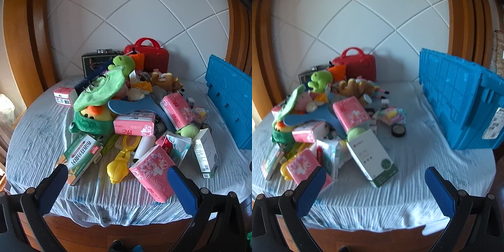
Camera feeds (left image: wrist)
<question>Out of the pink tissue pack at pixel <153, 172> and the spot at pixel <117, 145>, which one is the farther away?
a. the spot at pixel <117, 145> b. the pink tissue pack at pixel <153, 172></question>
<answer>a</answer>
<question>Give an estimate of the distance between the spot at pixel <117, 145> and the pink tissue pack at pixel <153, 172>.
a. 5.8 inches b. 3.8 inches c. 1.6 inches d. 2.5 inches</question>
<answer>a</answer>
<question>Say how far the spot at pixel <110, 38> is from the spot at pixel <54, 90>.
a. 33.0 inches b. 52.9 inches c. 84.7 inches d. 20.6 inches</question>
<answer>d</answer>
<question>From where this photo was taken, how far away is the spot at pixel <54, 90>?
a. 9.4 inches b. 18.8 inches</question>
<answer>b</answer>
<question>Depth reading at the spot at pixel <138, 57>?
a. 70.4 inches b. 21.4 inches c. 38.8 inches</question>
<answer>b</answer>
